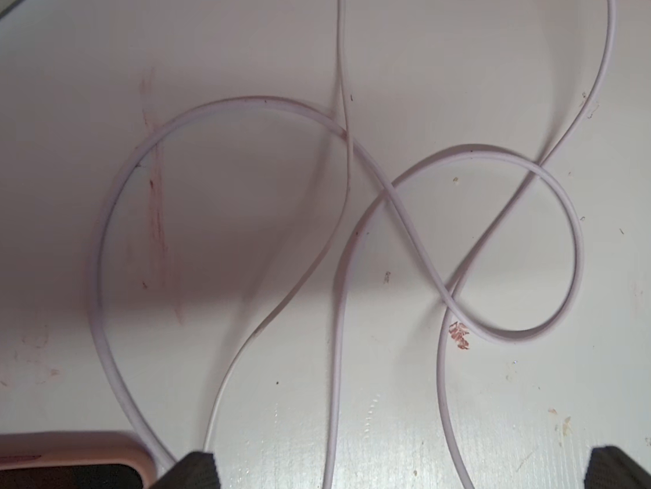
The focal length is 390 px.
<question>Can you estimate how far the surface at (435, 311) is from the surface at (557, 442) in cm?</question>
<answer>approx. 10.0 centimetres</answer>
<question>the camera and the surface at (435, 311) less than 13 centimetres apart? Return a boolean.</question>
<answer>false</answer>
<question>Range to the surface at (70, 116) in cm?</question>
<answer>approx. 20.1 centimetres</answer>
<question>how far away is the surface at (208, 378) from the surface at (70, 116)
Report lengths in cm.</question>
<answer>approx. 12.6 centimetres</answer>
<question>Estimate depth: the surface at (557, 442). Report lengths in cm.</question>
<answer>approx. 19.8 centimetres</answer>
